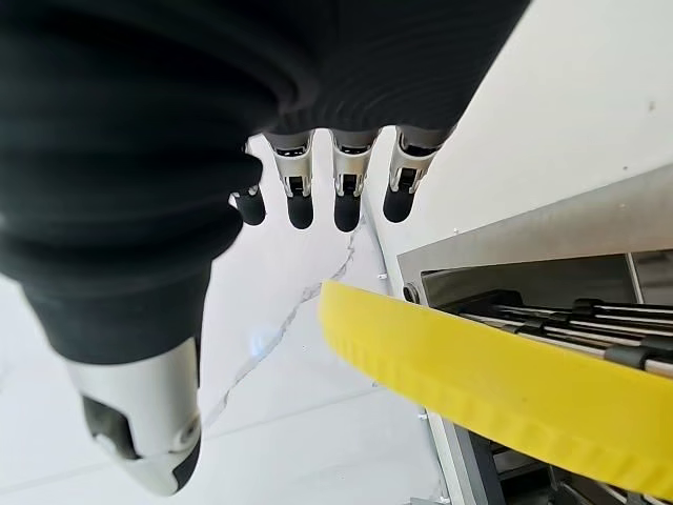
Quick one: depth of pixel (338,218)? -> I'd say 7.0 in.
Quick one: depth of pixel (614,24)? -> I'd say 4.6 in.
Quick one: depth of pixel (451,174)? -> I'd say 11.1 in.
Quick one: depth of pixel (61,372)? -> I'd say 19.2 in.
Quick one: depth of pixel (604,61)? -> I'd say 4.9 in.
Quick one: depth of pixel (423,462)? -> I'd say 20.1 in.
